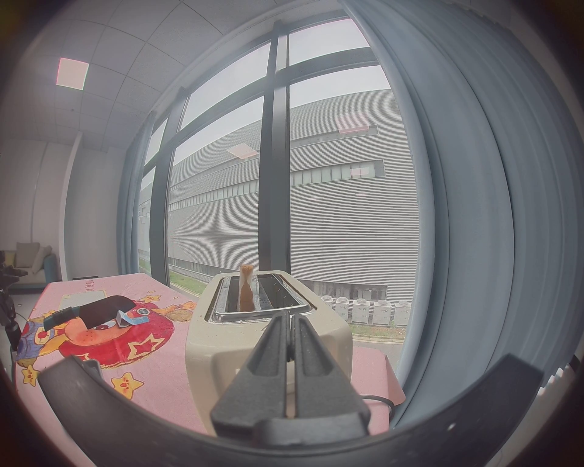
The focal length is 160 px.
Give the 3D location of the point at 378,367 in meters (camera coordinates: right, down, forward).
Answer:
(0.149, 0.229, 0.196)

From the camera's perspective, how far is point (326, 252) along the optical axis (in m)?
0.631

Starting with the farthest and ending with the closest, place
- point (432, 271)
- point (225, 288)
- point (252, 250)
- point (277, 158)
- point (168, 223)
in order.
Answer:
point (168, 223), point (252, 250), point (277, 158), point (432, 271), point (225, 288)

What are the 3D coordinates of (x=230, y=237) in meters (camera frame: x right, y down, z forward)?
(-0.370, 0.030, 0.923)

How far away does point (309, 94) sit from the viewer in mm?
713

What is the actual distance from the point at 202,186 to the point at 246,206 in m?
0.511

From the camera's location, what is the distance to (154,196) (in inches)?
50.54

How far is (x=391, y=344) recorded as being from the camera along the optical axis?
1.655ft

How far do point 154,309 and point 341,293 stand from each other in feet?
2.209

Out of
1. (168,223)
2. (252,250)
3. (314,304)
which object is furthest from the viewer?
(168,223)

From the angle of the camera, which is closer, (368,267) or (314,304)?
(314,304)

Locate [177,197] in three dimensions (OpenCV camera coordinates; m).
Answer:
(-1.070, -0.336, 1.277)

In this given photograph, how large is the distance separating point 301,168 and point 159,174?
160.1cm

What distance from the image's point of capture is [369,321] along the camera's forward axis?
0.562m

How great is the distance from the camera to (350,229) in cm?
59.1

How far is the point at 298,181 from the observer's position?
69.2 cm

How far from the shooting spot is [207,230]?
1030 mm

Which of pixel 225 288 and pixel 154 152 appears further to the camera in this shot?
pixel 154 152

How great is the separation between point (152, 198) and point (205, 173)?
78.9 centimetres

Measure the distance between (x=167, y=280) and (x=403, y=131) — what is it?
2155 millimetres

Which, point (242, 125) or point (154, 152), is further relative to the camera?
point (154, 152)

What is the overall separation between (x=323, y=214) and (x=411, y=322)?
1.597 feet

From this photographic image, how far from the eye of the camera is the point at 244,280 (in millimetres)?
151
